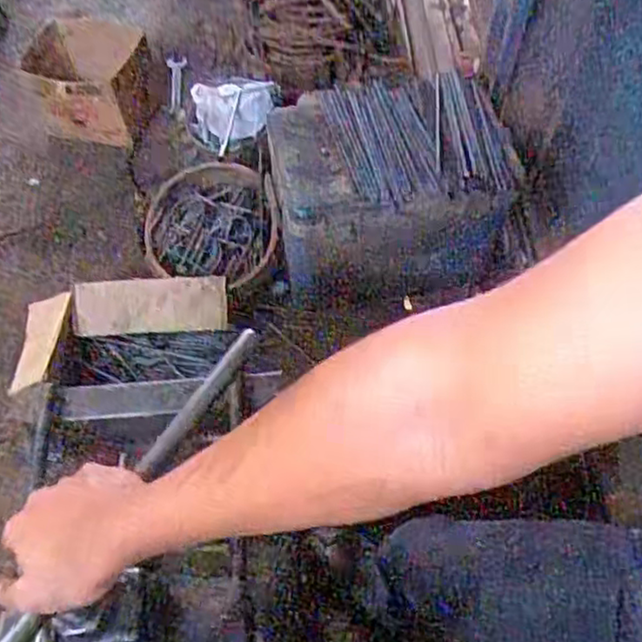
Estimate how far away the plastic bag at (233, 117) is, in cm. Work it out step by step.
Endpoints: (190, 94), (275, 94)
True size ~ 23.0 cm
Apparent size = 275 - 190 = 85 px
Focal length ~ 680 px
Depth = focal length * true size / apparent size = 680 * 23.0 / 85 = 184.0 cm
